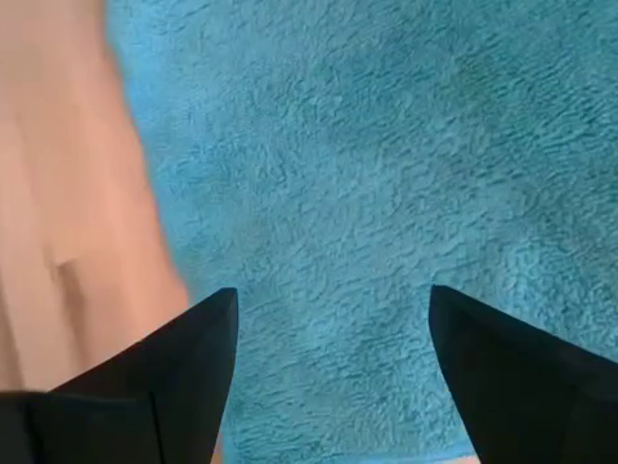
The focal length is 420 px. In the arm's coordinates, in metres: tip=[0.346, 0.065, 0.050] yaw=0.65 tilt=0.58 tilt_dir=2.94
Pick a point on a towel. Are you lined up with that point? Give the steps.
Towel: at (394, 155)
Spot straight below the gripper: (383, 291)
Error right in the picture ~ 0.006 m
Error up in the picture ~ 0.052 m
Picture right, in the arm's axes = (cos(yaw), sin(yaw)) = (cos(0.65), sin(0.65)) = (0.796, 0.605)
Picture up, in the arm's axes = (-sin(yaw), cos(yaw)) = (-0.605, 0.796)
Move = error right * picture right + error up * picture up = 0.006 * (0.796, 0.605) + 0.052 * (-0.605, 0.796) = (-0.027, 0.045) m
New position = tip + move = (0.346, 0.065) + (-0.027, 0.045) = (0.319, 0.110) m
Distance to move = sqrt((-0.027)**2 + 0.045**2) = 0.052 m
Lined up (within 0.02 m)? 0.052 >= 0.02, so no
